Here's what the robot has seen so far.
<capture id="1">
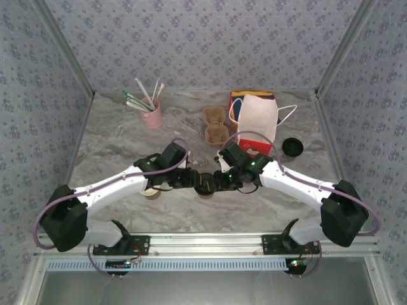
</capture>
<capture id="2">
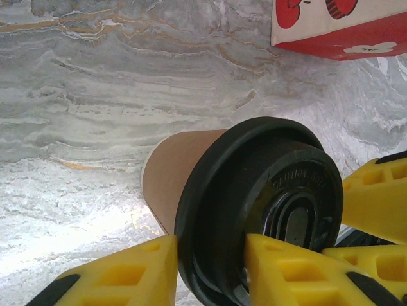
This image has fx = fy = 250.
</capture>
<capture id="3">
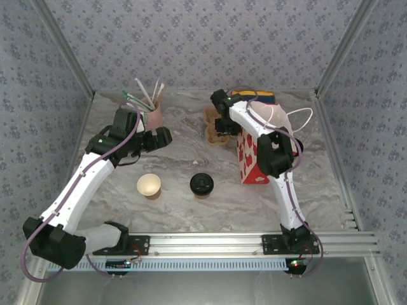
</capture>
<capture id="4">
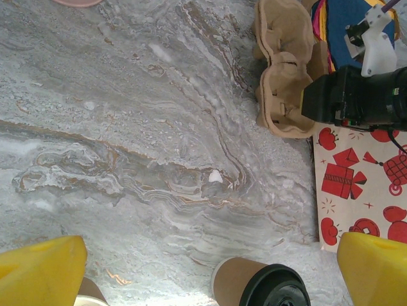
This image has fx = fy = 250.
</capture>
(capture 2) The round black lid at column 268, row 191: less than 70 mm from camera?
no

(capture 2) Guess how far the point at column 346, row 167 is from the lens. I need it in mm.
about 311 mm

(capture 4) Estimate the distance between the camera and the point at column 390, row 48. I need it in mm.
about 292 mm

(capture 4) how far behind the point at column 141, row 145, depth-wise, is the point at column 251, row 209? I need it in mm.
about 61 mm

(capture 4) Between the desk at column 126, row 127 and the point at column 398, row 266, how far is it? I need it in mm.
about 282 mm

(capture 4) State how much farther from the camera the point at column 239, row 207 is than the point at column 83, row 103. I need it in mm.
about 76 mm

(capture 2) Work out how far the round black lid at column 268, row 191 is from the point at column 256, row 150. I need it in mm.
about 16 mm

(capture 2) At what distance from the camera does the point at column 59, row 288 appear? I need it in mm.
about 59 mm

